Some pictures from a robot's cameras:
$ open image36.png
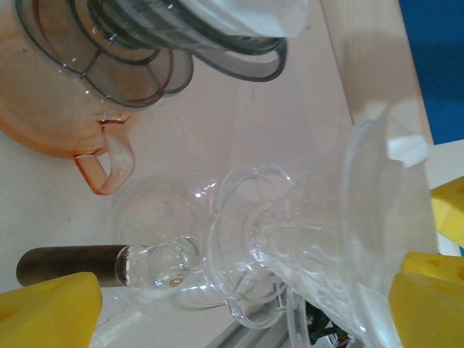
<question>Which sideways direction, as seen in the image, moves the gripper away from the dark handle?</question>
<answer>Right</answer>
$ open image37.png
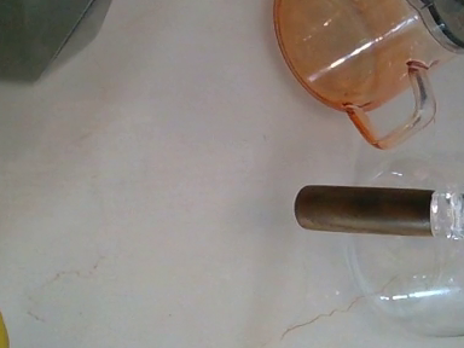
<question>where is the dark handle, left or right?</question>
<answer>Right</answer>
